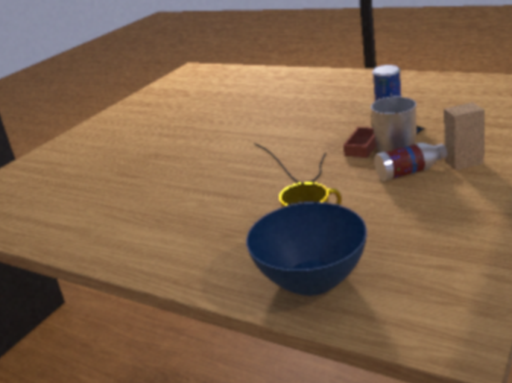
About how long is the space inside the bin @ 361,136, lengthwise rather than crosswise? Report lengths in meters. 0.090 m
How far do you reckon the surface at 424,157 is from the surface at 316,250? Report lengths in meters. 0.337 m
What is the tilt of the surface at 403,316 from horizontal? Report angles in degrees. 0 deg
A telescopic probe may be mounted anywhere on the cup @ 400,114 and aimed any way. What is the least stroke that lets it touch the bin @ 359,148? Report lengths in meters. 0.018 m
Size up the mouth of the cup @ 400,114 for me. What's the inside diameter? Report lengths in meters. 0.090 m
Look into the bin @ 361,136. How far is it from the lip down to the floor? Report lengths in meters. 0.024 m
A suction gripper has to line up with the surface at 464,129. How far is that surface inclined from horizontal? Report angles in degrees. 90 deg
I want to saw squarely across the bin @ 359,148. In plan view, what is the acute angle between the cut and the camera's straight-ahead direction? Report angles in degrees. 62 deg
